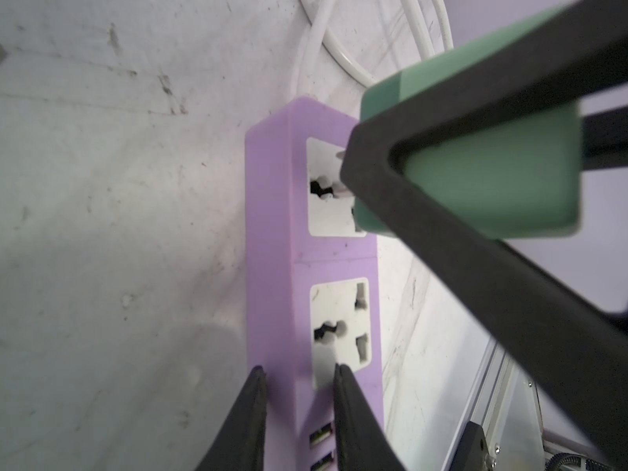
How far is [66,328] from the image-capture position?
72mm

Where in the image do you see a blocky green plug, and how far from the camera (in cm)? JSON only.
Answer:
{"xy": [493, 179], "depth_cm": 5.3}

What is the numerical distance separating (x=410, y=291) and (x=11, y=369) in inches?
7.84

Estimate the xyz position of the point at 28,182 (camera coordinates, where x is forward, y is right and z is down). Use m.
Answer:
(0.068, -0.077, -0.013)

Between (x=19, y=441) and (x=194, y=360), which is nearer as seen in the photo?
(x=19, y=441)

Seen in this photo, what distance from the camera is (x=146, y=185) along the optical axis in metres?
0.09

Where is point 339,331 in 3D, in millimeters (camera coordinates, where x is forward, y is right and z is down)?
(105, 10, 35)

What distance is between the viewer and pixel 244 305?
10.9 cm

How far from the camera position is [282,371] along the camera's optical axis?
0.296 ft

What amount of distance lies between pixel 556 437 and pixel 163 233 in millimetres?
651

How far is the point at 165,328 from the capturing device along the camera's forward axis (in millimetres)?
89

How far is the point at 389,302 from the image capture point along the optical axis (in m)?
0.18

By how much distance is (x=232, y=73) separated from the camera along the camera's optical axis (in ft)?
0.36

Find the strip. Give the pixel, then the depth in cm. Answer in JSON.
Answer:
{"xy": [271, 244], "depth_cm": 9.6}

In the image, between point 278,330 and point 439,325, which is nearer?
point 278,330

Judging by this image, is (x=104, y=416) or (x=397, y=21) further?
(x=397, y=21)

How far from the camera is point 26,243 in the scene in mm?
67

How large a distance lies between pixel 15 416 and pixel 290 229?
86 mm

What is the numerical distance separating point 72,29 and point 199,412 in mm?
123
